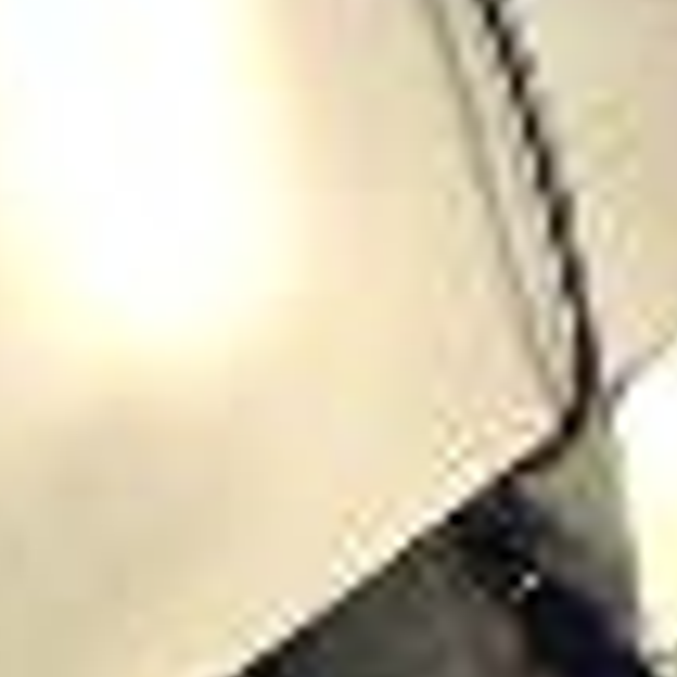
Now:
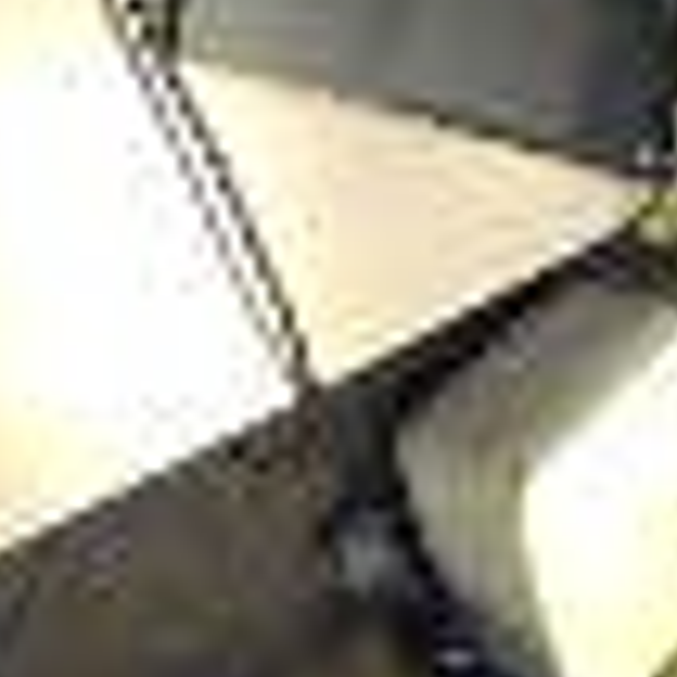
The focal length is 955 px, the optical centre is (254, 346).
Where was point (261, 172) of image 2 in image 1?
[566, 55]
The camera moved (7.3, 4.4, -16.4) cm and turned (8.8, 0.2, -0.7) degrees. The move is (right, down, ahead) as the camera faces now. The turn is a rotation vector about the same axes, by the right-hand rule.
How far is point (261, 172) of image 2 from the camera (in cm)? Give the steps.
In image 1: (566, 55)
Lens distortion: too large to triangulate
Depth ≈ 40.0 cm
